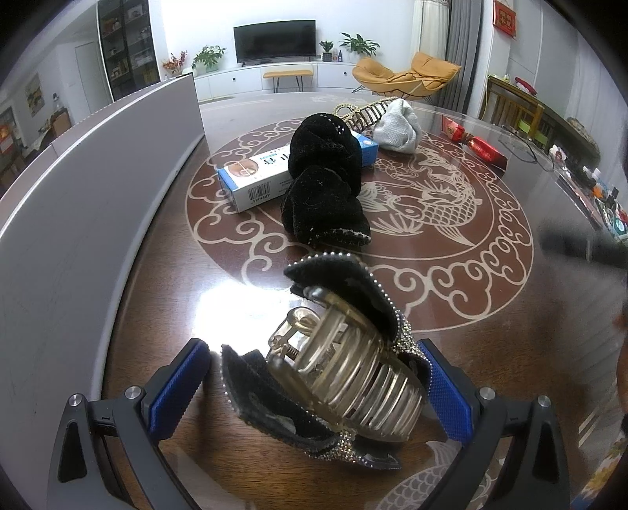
- For the log: distance between the table at column 157, row 283 and point column 233, row 256?
A. 5.7 centimeters
B. 2.6 centimeters
- A. 5.7 centimeters
- Need depth of the table at column 157, row 283 from the camera.
A. 24.6 centimeters
B. 14.0 centimeters
- B. 14.0 centimeters
- At what distance from the camera does point column 324, row 102 appear?
A. 36.9 centimeters
B. 54.4 centimeters
- A. 36.9 centimeters
- How far does point column 233, row 256 lie from the point of view of this shot?
A. 8.1 centimeters
B. 52.5 centimeters
C. 15.1 centimeters
D. 28.2 centimeters
- C. 15.1 centimeters
- Estimate, in the real 3D scene, the distance from point column 324, row 102 to point column 435, row 366.
A. 25.1 centimeters
B. 13.9 centimeters
C. 45.6 centimeters
D. 82.6 centimeters
- C. 45.6 centimeters
- Please identify which of point column 147, row 123 and point column 435, row 366 is nearest the camera.
A. point column 435, row 366
B. point column 147, row 123
- A. point column 435, row 366
